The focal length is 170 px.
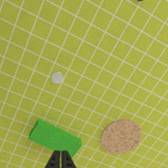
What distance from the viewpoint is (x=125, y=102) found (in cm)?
38.6

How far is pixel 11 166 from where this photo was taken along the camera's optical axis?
0.393m

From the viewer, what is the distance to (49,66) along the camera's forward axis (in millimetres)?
332

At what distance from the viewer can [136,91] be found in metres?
0.381

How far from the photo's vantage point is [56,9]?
0.303 m

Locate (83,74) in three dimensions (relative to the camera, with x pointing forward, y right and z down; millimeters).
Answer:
(349, -4, -19)

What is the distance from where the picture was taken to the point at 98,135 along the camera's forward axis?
0.403 metres

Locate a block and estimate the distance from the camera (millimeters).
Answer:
(54,138), 360 millimeters

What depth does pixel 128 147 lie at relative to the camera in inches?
16.64

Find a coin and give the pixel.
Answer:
[57, 77]

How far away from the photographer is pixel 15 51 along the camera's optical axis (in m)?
0.312

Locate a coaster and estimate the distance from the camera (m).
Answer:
[121,136], 0.409 m
